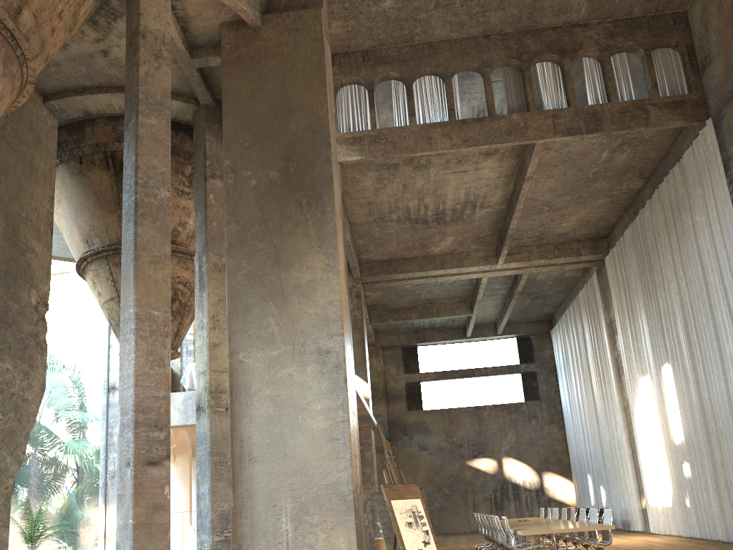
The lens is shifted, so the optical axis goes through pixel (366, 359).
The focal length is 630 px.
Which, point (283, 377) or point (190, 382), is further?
point (190, 382)

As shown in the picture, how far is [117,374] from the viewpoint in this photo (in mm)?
13140

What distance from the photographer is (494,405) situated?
29045 millimetres

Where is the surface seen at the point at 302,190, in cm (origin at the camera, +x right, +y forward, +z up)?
(-63, 614, 165)

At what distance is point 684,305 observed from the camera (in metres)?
15.0

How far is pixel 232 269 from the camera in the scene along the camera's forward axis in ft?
19.7

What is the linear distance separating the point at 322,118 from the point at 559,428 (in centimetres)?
2473

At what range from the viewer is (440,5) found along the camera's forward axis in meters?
13.3

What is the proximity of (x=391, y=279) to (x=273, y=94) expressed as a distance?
50.0ft

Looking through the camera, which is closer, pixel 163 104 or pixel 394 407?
pixel 163 104

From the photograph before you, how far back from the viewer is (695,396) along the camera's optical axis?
48.5ft

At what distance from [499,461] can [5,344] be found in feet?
80.5

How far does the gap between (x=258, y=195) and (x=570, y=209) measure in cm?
1422

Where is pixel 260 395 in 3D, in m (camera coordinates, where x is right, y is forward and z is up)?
(-0.96, 5.71, -0.32)

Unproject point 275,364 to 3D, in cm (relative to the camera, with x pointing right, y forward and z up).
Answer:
(-84, 576, -4)

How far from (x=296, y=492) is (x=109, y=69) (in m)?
5.35

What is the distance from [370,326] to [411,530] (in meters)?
21.3

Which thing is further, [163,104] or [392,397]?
[392,397]

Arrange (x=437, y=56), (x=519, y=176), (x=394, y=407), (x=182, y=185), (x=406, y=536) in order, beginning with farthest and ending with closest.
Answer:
(x=394, y=407)
(x=519, y=176)
(x=437, y=56)
(x=182, y=185)
(x=406, y=536)

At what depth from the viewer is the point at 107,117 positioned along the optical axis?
7.87 meters

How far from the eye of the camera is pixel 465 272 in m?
21.4

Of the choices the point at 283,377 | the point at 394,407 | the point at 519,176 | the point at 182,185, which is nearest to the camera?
the point at 283,377

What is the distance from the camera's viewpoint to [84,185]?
811cm
